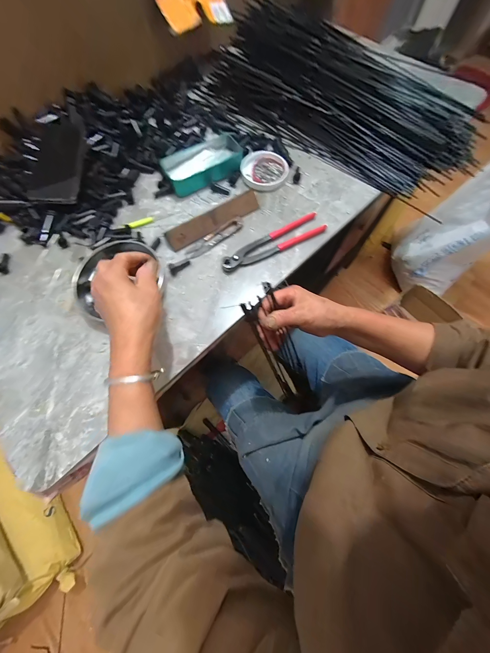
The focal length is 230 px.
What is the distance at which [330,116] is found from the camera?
0.498 m

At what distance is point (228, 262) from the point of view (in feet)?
1.313

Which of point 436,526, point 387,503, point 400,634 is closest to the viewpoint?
point 400,634

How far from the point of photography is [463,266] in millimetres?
1067

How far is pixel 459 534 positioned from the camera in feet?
0.486

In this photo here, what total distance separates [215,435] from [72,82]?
124.9 centimetres

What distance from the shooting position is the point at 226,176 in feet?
1.513

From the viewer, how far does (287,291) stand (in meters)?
0.337

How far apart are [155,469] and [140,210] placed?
44.9cm

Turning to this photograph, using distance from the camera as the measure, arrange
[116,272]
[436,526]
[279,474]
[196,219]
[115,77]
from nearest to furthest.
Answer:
[436,526] → [116,272] → [196,219] → [279,474] → [115,77]

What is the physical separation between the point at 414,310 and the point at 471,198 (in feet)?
1.618

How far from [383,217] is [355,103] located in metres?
0.774

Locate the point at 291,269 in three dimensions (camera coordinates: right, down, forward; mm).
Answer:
(81, -99, 408)

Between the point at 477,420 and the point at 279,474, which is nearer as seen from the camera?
the point at 477,420

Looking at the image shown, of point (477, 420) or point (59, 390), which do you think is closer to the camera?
point (477, 420)

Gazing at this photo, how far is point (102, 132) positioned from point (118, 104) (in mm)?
96

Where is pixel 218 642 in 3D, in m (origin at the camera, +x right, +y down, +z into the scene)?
(-0.014, 0.176, 0.130)

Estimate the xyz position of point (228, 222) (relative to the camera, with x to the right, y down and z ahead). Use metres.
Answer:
(-0.030, -0.189, 0.428)

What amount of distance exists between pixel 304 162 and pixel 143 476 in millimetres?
601

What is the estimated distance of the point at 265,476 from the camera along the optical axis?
0.461m

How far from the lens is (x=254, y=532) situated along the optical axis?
798 millimetres

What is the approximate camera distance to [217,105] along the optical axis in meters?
0.555

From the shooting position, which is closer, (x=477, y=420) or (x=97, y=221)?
(x=477, y=420)
